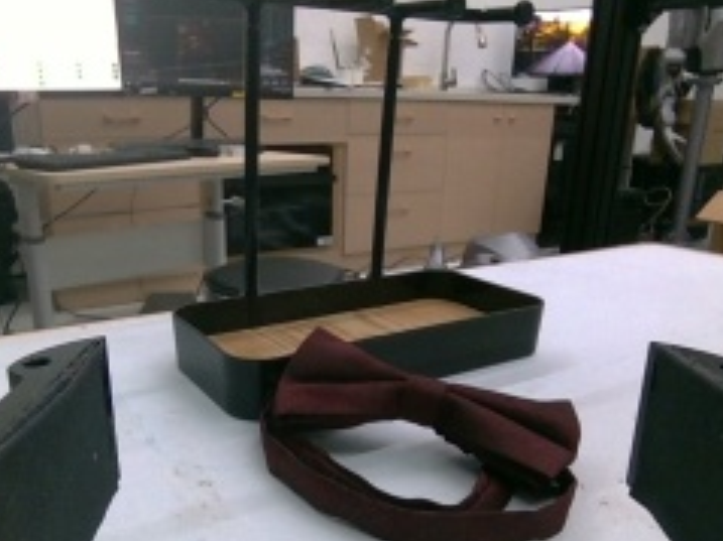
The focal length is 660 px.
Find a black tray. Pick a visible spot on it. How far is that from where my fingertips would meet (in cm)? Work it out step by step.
Where the fingertips would meet: pixel (365, 388), depth ~ 11.4 cm
Black tray: pixel (443, 349), depth ~ 34.0 cm
Ahead = object depth - fingertip depth = 34.0 - 11.4 = 22.6 cm
Right of the fingertips ~ 6.0 cm
Down from the fingertips ~ -0.5 cm
Total distance = sqrt(ahead**2 + right**2 + down**2) = sqrt(22.6**2 + 6.0**2 + (-0.5)**2) = 23.4 cm
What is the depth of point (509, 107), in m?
3.04
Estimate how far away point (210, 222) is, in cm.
202.5
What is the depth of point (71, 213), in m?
2.38
